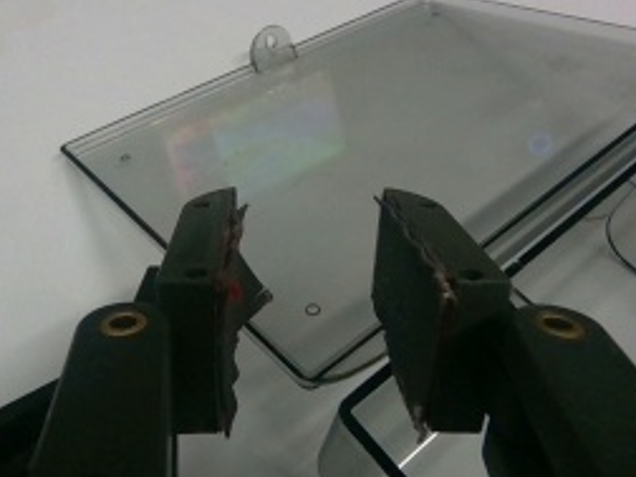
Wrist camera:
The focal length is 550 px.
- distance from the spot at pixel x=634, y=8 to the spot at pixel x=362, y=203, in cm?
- Around 20.7 centimetres.
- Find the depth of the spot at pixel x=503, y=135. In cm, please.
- Around 21.4 centimetres.
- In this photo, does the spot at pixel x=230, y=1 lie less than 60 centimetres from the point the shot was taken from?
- Yes.
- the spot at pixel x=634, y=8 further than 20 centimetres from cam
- Yes.
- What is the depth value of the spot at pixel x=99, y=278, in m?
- Around 0.152 metres.
